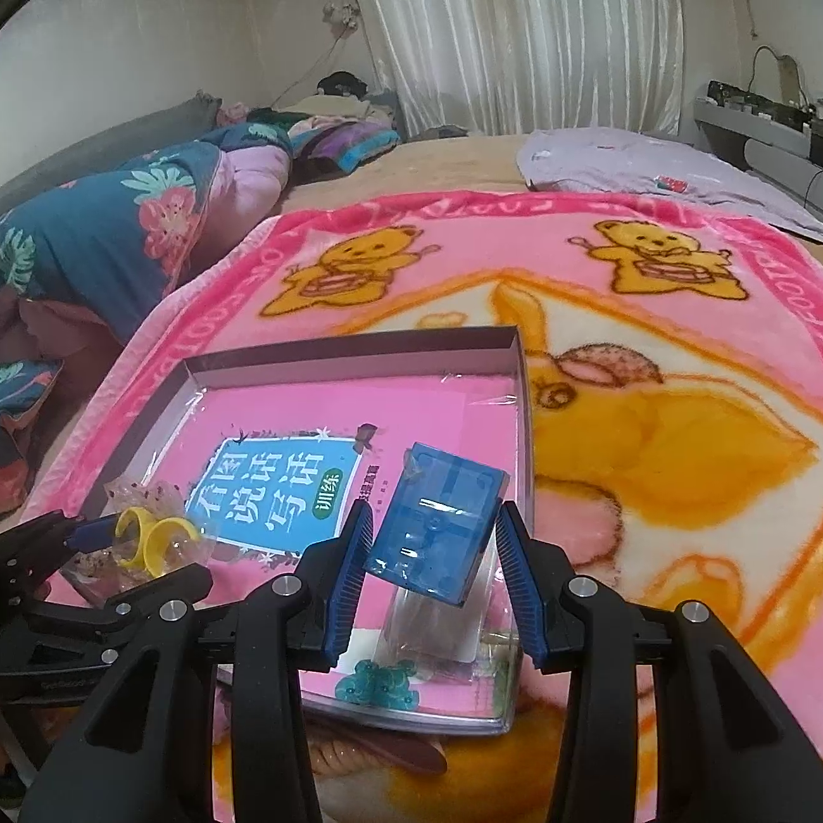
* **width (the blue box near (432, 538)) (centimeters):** 3.0
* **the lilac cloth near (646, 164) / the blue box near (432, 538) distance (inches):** 38.9
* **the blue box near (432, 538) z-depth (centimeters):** 10.5
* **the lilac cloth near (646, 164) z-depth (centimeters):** 67.5
